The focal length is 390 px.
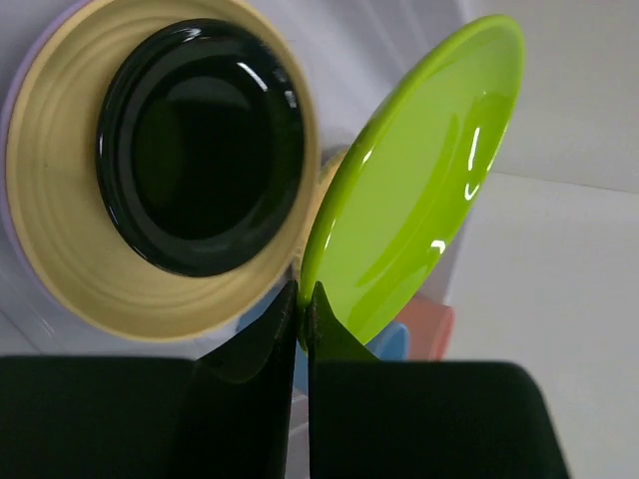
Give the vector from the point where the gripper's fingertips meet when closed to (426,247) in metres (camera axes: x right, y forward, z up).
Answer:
(0.068, 0.078, 0.014)

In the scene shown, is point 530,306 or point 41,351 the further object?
point 530,306

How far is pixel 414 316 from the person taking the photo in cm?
45.2

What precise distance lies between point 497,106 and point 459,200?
5.3 centimetres

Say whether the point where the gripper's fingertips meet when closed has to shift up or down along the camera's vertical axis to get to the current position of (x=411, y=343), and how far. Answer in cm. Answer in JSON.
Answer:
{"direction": "down", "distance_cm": 9.6}

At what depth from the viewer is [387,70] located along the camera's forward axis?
0.410 m

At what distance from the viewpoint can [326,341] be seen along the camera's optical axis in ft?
0.290

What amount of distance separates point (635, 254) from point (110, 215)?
73.7cm

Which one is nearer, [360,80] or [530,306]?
[360,80]

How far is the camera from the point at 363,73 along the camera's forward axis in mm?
402

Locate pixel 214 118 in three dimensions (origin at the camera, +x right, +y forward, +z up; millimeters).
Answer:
(-63, 234, 75)

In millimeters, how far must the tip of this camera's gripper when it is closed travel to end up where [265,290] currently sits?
145

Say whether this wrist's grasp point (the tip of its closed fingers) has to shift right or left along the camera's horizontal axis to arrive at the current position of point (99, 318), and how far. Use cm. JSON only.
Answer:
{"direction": "left", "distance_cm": 10.2}

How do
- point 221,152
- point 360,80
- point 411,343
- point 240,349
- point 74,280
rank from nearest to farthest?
1. point 240,349
2. point 74,280
3. point 221,152
4. point 360,80
5. point 411,343

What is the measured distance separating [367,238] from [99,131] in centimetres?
13.6

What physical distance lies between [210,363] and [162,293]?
18.4cm

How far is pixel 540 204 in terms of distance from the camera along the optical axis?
688 mm

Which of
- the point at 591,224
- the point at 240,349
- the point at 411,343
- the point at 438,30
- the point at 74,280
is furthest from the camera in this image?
the point at 591,224

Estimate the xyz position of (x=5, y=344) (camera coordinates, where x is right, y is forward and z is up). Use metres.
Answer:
(-0.152, 0.188, -0.049)

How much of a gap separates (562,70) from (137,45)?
37.6 centimetres

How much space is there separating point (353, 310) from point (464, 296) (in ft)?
1.916

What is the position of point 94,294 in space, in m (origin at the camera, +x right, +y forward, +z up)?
(-0.114, 0.196, -0.026)

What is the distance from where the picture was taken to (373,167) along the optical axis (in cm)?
16.5

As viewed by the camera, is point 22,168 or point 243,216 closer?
point 22,168

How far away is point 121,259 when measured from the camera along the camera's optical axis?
0.213 metres

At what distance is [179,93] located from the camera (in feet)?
0.688

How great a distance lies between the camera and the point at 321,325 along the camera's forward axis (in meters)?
0.099
